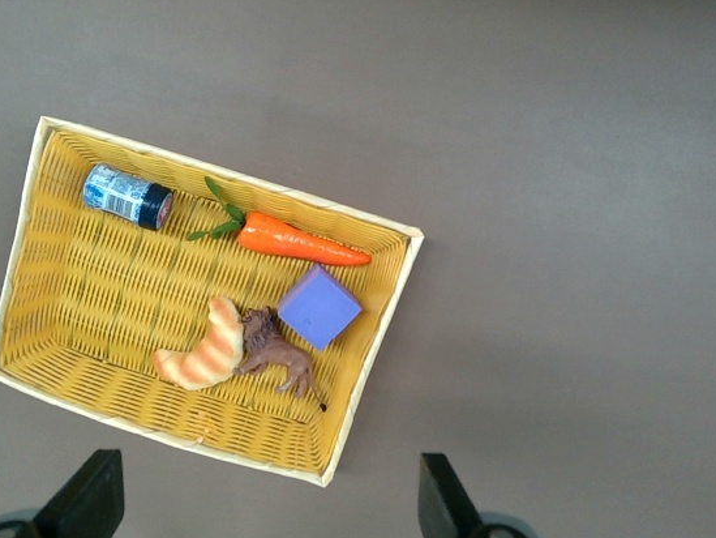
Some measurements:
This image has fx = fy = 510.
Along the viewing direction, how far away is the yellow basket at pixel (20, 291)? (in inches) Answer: Approx. 19.8 inches.
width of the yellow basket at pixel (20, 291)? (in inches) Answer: Approx. 14.4 inches.
